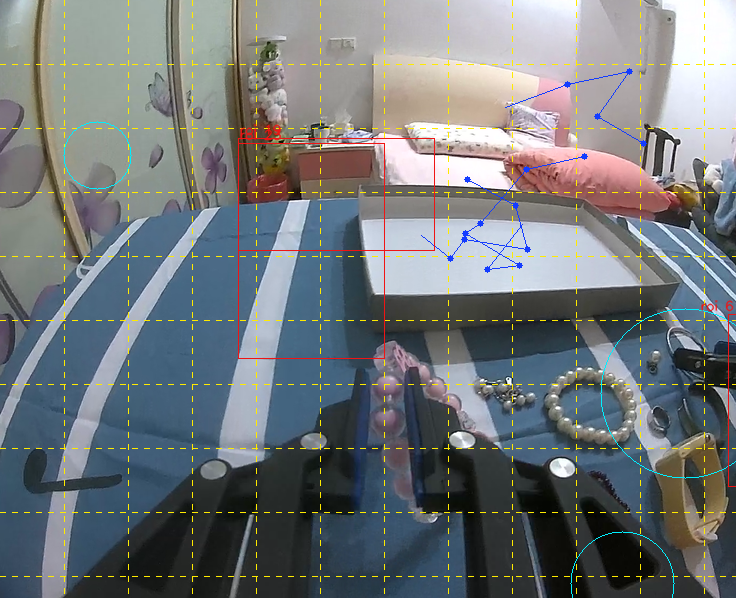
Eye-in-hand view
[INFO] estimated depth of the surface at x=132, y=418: 16.5 cm
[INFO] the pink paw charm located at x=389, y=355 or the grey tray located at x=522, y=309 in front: The pink paw charm
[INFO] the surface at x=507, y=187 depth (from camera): 132.6 cm
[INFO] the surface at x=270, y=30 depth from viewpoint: 149.0 cm
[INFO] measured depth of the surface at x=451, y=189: 37.2 cm
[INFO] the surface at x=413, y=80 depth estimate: 173.6 cm
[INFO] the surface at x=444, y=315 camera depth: 22.1 cm
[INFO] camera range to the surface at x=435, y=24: 152.4 cm
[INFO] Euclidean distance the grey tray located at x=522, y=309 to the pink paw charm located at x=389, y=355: 14.1 cm
